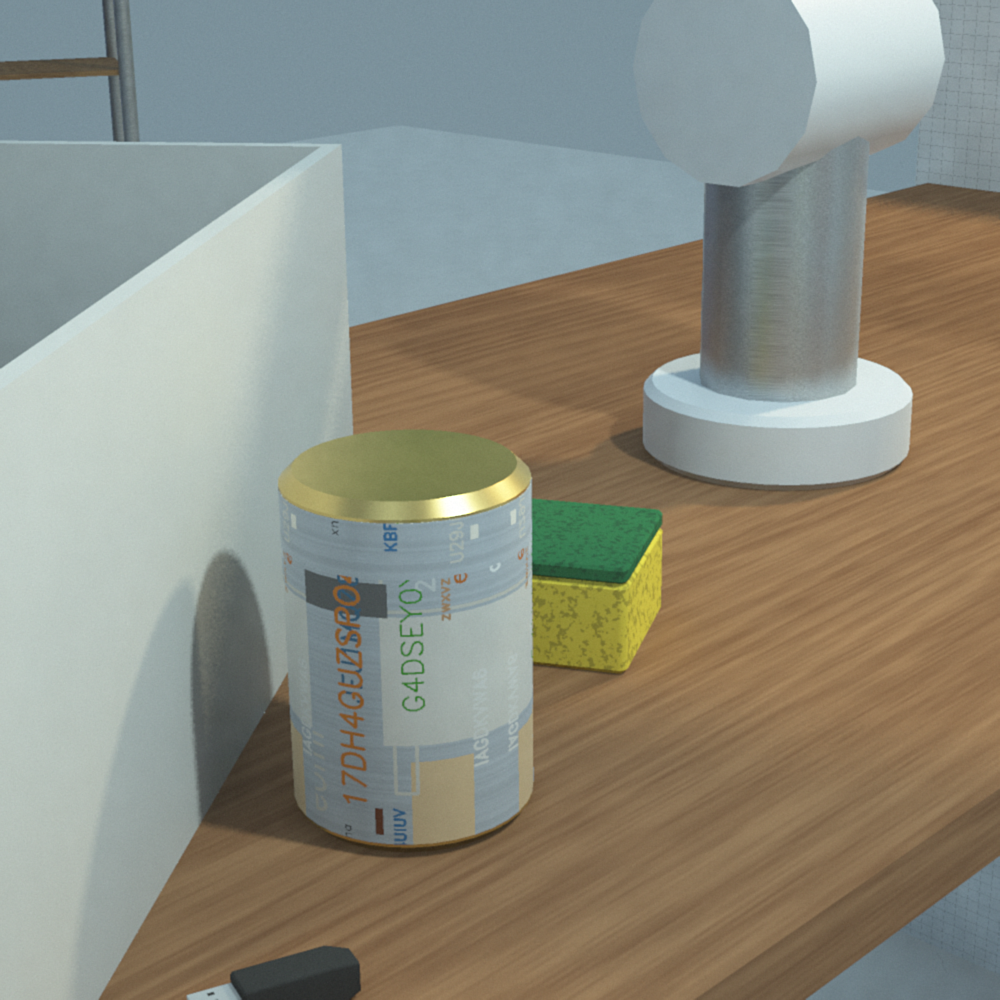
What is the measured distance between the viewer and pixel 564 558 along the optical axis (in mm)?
658

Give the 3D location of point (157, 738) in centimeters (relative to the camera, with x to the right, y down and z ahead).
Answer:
(-9.6, 6.7, 52.2)

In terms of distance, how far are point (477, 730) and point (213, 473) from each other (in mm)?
114

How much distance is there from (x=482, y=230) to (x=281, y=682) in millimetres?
4464

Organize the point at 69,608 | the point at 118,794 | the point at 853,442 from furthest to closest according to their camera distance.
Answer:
1. the point at 853,442
2. the point at 118,794
3. the point at 69,608

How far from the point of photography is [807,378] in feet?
2.80

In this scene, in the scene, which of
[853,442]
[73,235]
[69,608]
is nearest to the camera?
[69,608]

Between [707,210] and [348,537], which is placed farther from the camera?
[707,210]

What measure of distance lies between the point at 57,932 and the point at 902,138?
57.9 cm

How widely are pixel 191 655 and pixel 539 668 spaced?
159mm

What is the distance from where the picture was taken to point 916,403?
0.97 m

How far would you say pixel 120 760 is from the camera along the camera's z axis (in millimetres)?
491

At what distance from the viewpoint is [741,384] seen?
0.86 m

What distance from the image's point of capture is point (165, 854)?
1.748 ft

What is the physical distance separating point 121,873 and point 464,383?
1.817ft

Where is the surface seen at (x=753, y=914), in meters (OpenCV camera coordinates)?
(0.070, 0.115, 0.515)

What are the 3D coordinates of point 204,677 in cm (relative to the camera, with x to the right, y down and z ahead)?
(-9.0, 5.4, 56.5)

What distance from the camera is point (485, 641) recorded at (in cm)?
53.0

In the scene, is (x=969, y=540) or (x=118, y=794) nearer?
(x=118, y=794)

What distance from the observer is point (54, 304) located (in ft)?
2.48

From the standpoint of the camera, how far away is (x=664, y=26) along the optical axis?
818mm

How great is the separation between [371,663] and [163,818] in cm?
7.5

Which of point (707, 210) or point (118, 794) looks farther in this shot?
point (707, 210)
